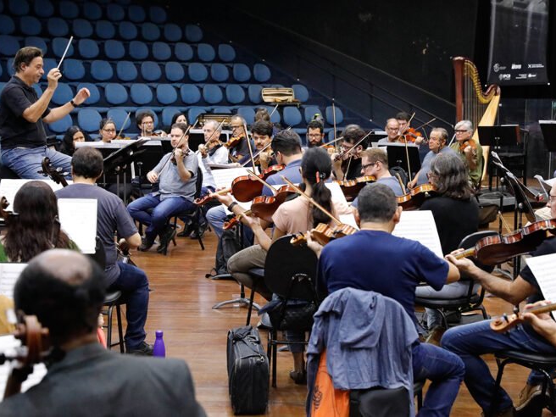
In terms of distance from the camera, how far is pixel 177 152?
7.87m

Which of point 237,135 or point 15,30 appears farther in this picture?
point 15,30

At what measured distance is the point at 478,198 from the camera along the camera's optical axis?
27.1 ft

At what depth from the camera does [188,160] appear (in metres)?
8.06

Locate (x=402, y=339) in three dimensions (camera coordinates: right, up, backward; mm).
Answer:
(482, -508, -3089)

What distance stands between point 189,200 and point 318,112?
5.20m

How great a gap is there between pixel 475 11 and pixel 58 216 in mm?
9943

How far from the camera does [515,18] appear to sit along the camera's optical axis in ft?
38.8

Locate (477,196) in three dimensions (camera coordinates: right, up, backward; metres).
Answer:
(2.01, 0.12, -7.99)

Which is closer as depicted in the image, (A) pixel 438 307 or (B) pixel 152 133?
(A) pixel 438 307

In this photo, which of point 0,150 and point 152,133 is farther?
point 152,133

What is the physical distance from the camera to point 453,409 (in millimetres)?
4186

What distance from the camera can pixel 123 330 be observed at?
5.52m

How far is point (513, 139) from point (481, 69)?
3929 mm

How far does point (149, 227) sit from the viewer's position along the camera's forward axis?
26.6ft

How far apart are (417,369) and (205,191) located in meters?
5.21

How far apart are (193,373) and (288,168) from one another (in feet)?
5.52

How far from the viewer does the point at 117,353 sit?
67.8 inches

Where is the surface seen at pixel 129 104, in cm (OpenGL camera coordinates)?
(-227, 159, -1223)

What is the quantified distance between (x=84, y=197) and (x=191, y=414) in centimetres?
296

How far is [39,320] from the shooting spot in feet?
5.39

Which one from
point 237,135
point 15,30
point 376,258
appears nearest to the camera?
point 376,258

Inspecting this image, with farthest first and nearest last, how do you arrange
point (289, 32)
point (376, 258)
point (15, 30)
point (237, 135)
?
point (289, 32) → point (15, 30) → point (237, 135) → point (376, 258)
